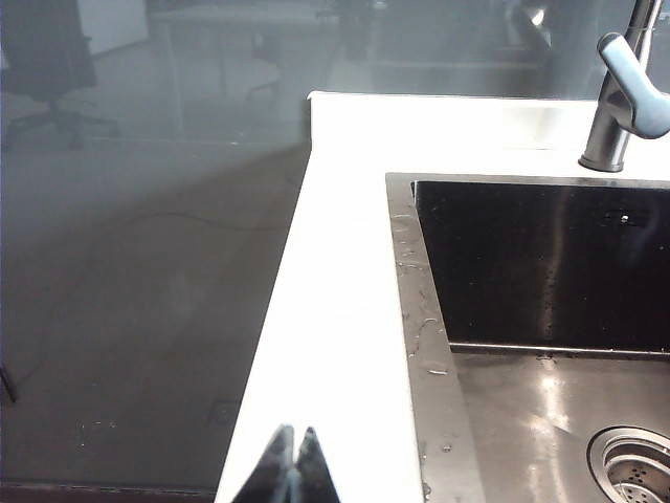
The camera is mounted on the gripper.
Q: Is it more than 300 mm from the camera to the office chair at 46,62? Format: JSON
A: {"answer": true}
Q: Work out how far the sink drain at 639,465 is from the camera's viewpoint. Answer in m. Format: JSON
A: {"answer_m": 0.453}
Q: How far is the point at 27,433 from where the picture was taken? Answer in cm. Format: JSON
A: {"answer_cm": 87.3}
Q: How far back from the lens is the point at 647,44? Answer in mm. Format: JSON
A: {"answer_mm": 465}
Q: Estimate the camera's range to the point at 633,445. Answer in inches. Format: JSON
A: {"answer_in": 18.2}
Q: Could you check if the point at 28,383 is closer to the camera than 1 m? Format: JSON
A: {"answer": true}
